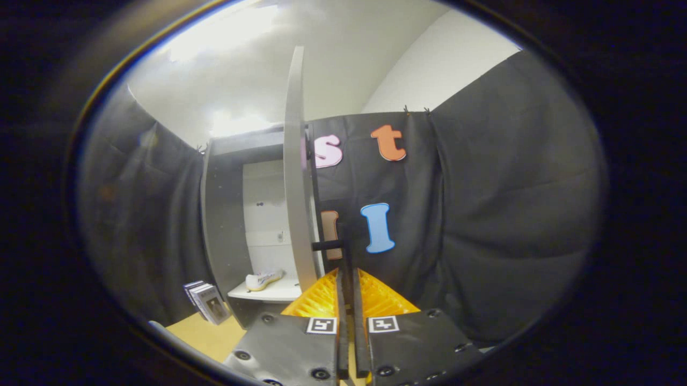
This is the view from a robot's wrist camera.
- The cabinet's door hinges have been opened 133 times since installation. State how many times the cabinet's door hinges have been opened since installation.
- They have been opened 133 times.
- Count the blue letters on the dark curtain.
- One blue letter
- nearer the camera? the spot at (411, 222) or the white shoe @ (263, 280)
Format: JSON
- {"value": "white shoe @ (263, 280)"}
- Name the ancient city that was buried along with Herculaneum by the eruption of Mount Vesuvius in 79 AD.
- Pompeii was buried along with Herculaneum by that eruption.
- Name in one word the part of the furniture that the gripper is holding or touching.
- Handle
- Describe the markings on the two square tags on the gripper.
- They have black-and-white blocky patterns, like fiducial markers.
